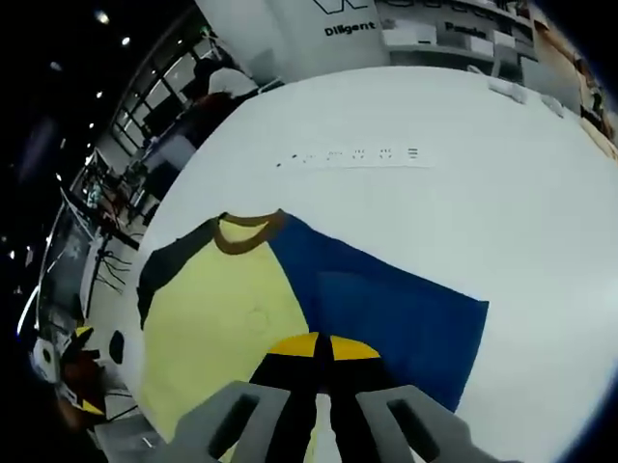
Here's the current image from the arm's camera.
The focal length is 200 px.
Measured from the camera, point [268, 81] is 148.3 cm away.
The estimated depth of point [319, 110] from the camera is 42.4 cm.
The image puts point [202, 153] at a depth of 56.7 cm.
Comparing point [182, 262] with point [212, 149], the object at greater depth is point [212, 149].
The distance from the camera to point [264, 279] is 23.4 cm.
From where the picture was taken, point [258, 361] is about 18.7 cm away.
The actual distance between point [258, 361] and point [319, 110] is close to 51.5 cm.
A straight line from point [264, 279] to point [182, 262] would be 20.0 cm long.
